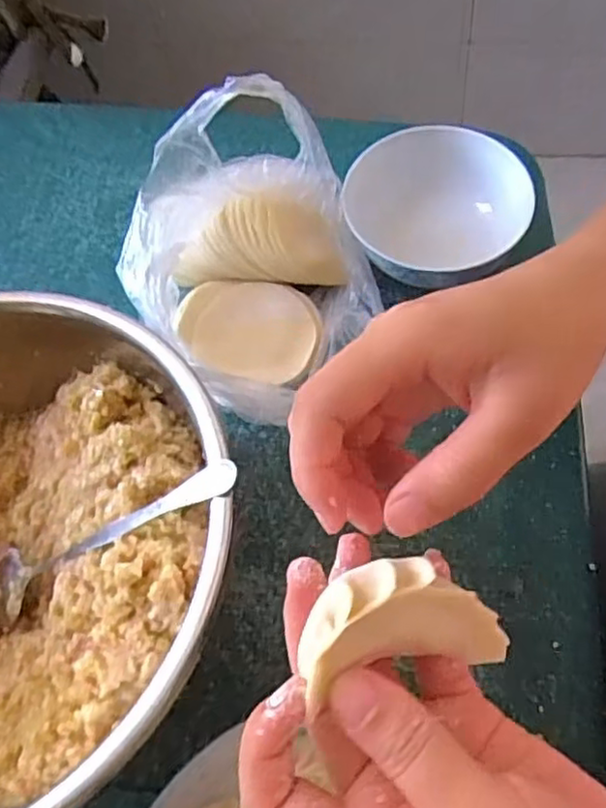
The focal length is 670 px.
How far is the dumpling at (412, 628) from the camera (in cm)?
19.9
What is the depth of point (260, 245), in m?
0.336
